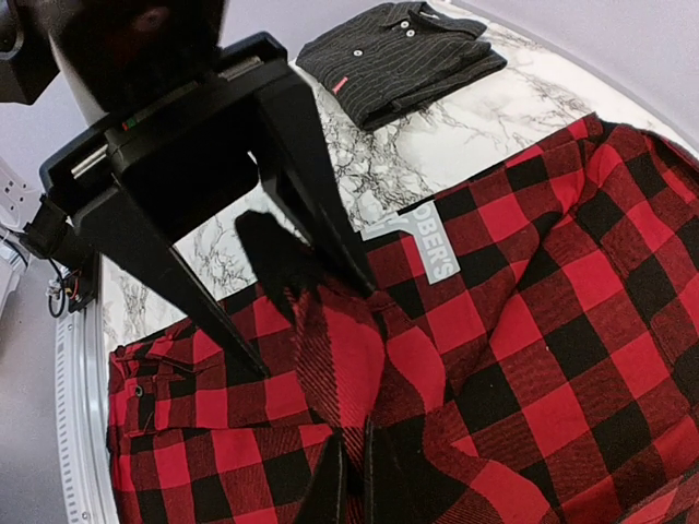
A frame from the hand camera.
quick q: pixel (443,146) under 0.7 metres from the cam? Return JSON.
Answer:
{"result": true}
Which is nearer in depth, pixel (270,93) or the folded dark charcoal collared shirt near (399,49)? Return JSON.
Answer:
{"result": "pixel (270,93)"}
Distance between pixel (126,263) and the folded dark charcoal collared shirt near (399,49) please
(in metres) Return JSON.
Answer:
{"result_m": 0.455}
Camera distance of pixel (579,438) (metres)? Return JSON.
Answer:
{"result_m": 0.201}
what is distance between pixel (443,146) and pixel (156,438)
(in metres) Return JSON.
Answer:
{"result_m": 0.415}
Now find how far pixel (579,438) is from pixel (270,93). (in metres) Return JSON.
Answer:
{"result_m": 0.271}
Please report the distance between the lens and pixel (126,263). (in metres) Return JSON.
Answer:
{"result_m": 0.100}
